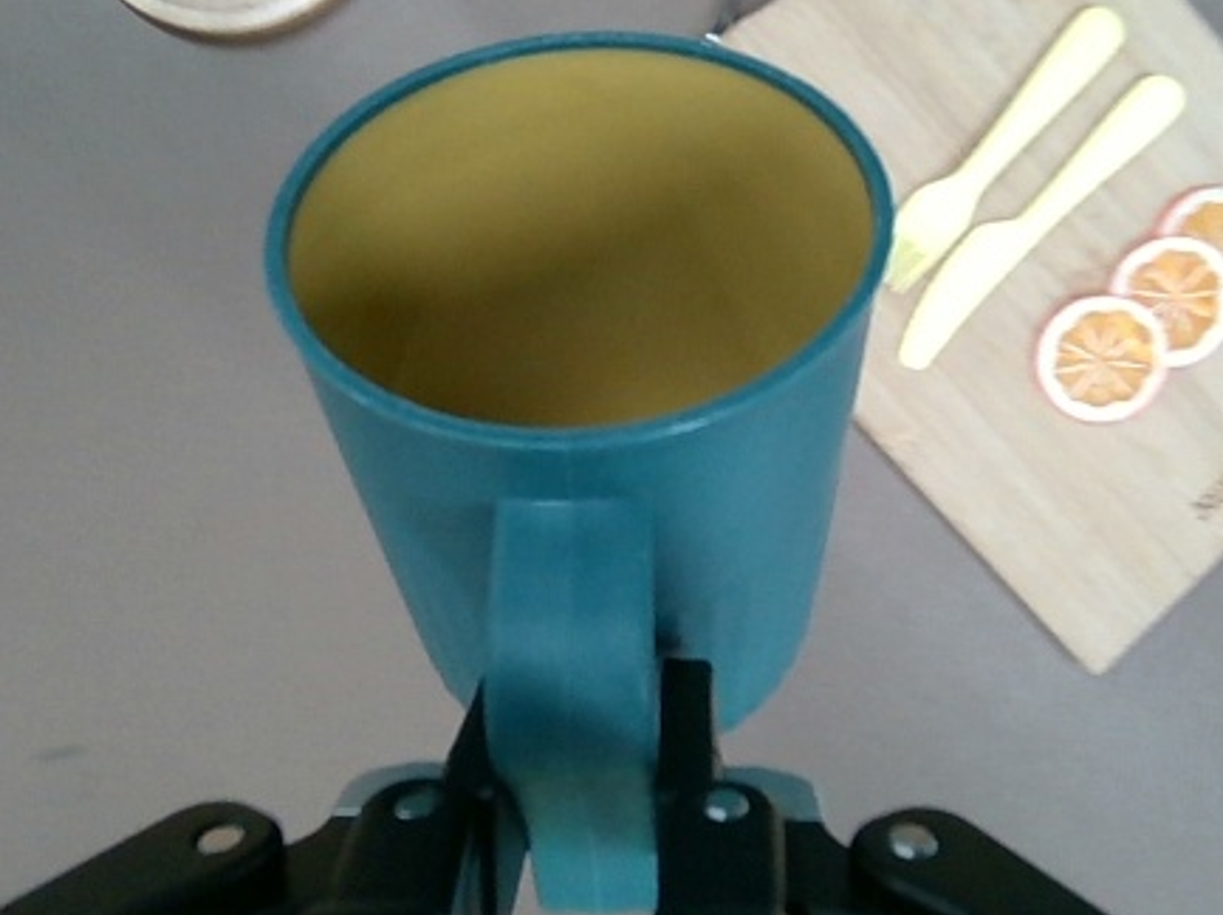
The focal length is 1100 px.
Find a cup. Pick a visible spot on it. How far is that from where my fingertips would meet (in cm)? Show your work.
Where the fingertips would meet: pixel (595, 765), depth ≈ 16.4 cm
Cup: pixel (577, 261), depth ≈ 19.5 cm
Ahead = object depth − fingertip depth = 19.5 − 16.4 = 3.1 cm
Right of the fingertips ≈ -0.5 cm
Down from the fingertips ≈ -7.8 cm
Total distance = √(ahead² + right² + down²) = √(3.1² + (-0.5)² + (-7.8)²) = 8.4 cm
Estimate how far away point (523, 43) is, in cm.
17.0
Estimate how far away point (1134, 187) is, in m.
0.490
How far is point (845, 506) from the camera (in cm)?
50.1
